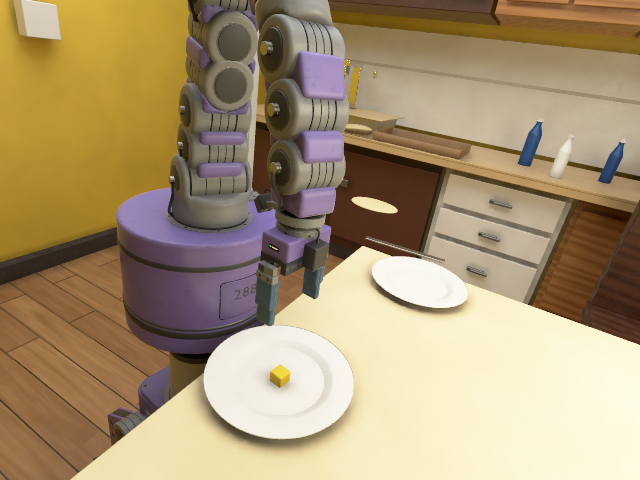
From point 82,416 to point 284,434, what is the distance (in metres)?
1.23

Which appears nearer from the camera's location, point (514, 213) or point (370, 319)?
point (370, 319)

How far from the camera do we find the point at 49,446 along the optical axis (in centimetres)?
129.1

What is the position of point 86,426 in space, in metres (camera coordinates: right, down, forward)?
(-0.834, 0.666, 1.372)

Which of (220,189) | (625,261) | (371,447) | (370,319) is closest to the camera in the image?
(371,447)

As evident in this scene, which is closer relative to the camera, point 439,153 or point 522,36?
point 439,153

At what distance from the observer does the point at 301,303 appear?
90.0 centimetres

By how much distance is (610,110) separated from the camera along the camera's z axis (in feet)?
7.39

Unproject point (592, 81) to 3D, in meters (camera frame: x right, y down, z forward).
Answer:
(1.598, -0.930, 2.254)

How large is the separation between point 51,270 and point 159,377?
1.54 m

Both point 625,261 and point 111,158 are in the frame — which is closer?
point 625,261

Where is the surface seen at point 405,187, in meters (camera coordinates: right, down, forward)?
(0.527, -0.323, 2.367)

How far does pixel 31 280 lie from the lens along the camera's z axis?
6.844 feet

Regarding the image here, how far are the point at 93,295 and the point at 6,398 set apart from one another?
0.68 m

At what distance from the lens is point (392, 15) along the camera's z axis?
2.60 m

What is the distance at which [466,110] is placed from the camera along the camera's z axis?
2.63 metres

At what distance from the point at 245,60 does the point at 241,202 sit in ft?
0.88

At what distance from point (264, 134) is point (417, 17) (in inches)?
50.27

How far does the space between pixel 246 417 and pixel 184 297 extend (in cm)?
27.5

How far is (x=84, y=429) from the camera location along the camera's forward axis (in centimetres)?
136.1

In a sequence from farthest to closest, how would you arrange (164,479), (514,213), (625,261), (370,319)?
(514,213)
(625,261)
(370,319)
(164,479)

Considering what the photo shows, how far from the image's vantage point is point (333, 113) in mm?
467

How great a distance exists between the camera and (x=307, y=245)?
1.703ft
